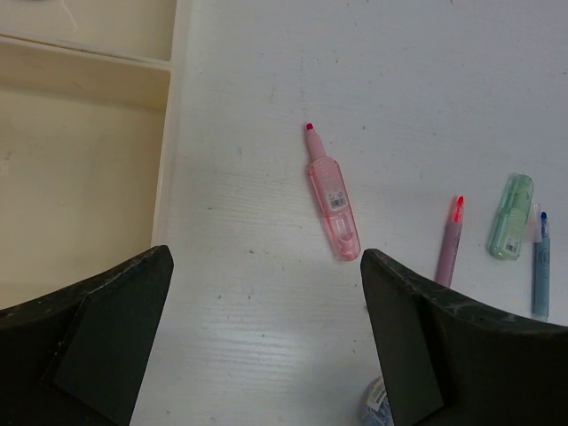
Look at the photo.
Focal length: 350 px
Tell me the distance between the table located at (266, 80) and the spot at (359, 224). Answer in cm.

roughly 14.5 cm

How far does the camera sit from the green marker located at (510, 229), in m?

roughly 0.323 m

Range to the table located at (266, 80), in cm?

roughly 28.9 cm

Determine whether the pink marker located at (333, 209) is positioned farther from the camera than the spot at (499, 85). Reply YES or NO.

NO

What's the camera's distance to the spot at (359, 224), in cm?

roughly 30.2 cm

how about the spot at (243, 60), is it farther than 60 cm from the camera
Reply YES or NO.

NO

